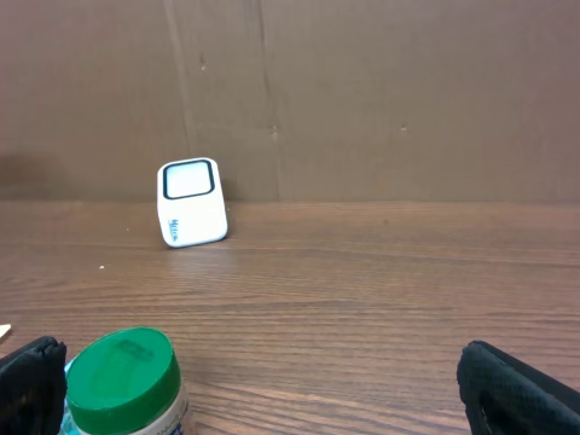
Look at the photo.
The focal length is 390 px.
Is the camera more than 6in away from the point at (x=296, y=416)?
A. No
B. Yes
B
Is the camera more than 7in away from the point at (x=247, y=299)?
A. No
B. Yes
B
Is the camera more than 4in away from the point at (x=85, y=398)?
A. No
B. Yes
B
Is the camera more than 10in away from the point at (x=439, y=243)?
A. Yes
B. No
A
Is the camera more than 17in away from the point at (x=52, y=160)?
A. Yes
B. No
A
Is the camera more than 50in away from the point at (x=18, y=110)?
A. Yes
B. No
B
